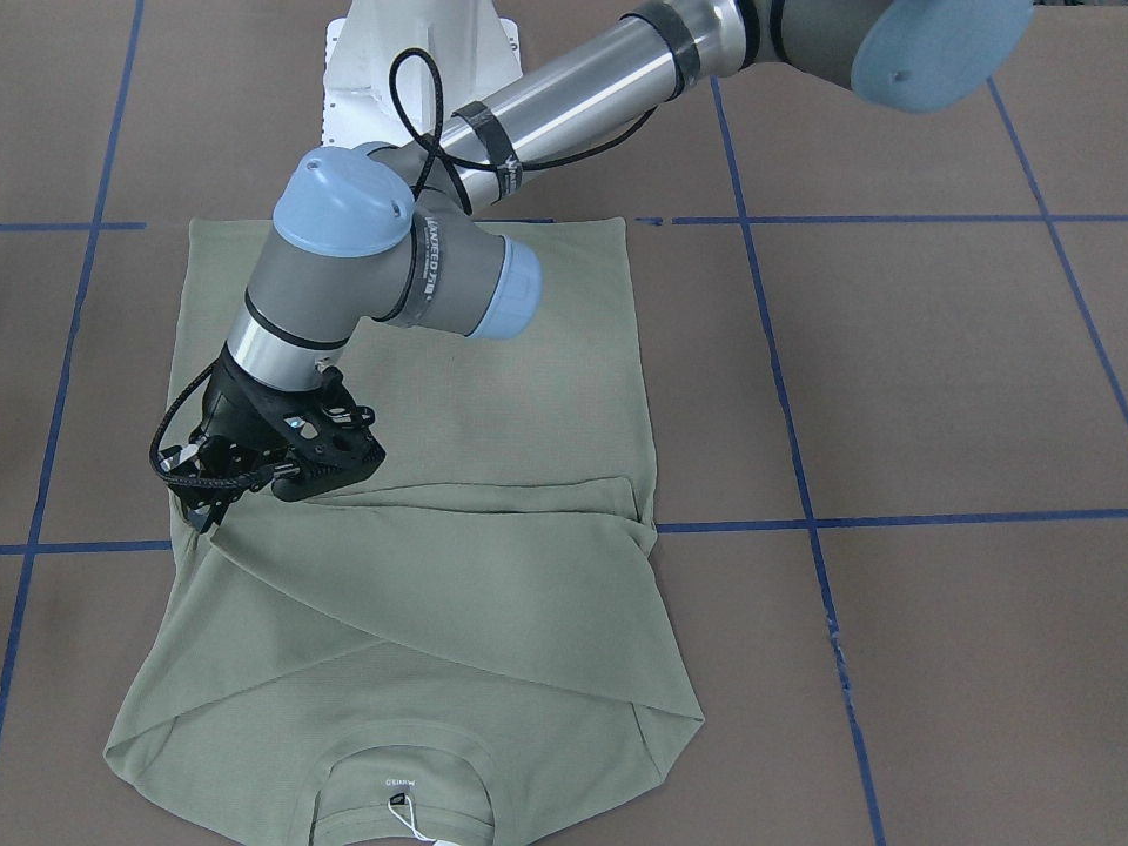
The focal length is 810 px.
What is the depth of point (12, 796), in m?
0.719
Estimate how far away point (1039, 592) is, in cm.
84.0
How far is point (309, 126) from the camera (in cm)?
105.8
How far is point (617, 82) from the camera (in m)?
0.653
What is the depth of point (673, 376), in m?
0.926
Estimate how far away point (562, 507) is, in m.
0.835
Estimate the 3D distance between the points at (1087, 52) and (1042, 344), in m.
0.549
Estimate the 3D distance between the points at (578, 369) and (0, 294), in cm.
66.6
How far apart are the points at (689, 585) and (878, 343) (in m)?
0.392
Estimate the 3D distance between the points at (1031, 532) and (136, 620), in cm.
92.6
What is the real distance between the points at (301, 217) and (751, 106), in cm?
85.0
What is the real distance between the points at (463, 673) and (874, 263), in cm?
71.0
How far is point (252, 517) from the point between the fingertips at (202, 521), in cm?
13.7
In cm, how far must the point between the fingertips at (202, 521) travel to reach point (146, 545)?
18.2
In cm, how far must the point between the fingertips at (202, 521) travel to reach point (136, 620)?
18.5
